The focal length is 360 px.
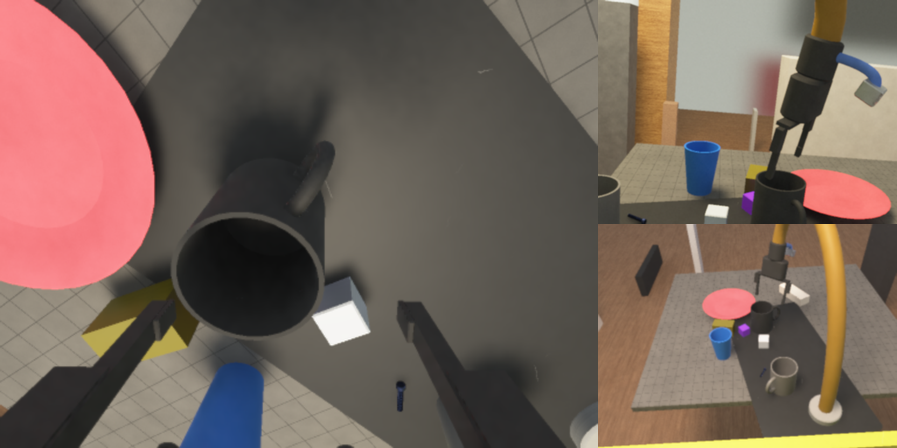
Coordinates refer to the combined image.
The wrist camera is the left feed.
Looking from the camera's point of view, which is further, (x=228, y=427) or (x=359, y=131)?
(x=228, y=427)

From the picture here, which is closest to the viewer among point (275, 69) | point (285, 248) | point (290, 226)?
point (290, 226)

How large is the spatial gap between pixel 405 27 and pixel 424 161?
8.8 centimetres

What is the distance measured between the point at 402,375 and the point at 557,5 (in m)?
0.315

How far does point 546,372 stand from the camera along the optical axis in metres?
0.337

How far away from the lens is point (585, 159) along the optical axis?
0.814ft

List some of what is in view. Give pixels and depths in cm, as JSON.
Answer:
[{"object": "block", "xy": [127, 312], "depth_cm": 29.3}, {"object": "plate", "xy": [66, 157], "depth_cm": 26.9}, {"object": "cup", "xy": [229, 411], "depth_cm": 30.7}, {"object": "bolt", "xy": [400, 394], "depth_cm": 35.3}, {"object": "cube", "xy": [341, 312], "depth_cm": 27.8}, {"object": "mug", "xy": [258, 256], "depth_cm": 29.0}]

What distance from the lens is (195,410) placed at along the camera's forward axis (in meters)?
0.400

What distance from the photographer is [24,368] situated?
38.9 centimetres

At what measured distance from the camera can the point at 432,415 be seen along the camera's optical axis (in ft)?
1.223

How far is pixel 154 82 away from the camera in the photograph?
24.5 cm

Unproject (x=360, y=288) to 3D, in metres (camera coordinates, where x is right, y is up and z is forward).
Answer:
(0.053, -0.056, 0.309)

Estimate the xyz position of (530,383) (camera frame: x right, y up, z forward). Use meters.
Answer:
(0.223, -0.153, 0.344)

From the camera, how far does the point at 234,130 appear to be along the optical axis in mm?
256

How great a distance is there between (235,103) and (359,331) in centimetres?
19.7

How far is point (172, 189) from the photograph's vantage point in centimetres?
28.0

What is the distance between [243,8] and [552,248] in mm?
285

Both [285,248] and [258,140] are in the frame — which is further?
[285,248]
